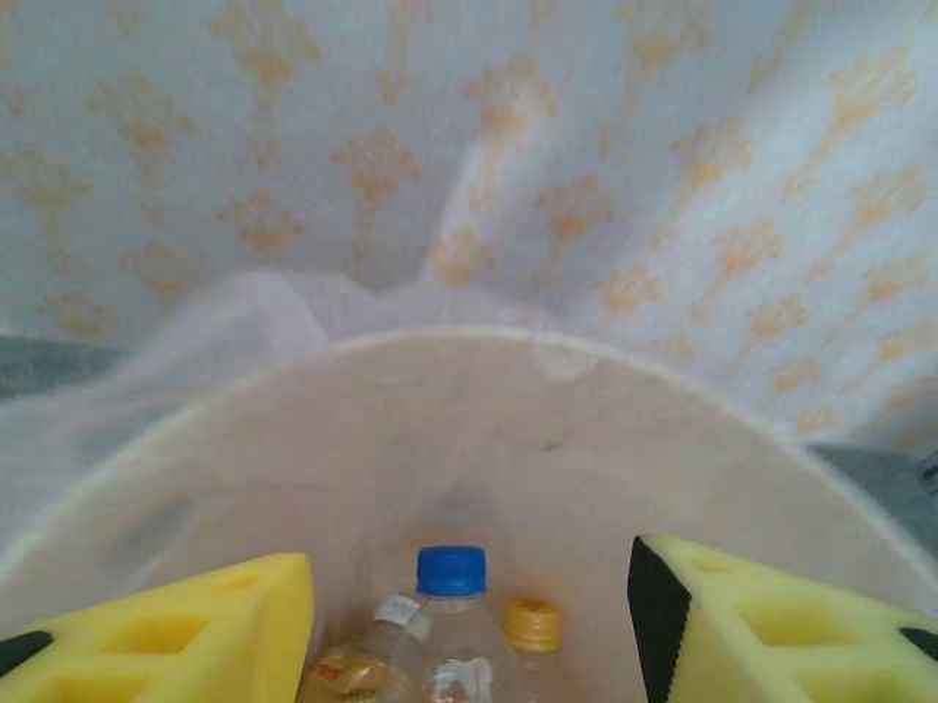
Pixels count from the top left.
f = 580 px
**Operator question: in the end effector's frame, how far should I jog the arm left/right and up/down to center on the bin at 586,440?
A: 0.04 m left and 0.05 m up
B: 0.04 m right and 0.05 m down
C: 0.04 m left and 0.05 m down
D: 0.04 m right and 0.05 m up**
B

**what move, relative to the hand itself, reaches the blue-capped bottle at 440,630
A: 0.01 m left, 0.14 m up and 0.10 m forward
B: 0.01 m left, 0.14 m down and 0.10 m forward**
B

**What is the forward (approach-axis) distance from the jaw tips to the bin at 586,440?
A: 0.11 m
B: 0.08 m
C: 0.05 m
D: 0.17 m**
A

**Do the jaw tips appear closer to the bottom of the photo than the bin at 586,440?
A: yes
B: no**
A

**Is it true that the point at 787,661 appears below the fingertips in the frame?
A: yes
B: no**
A

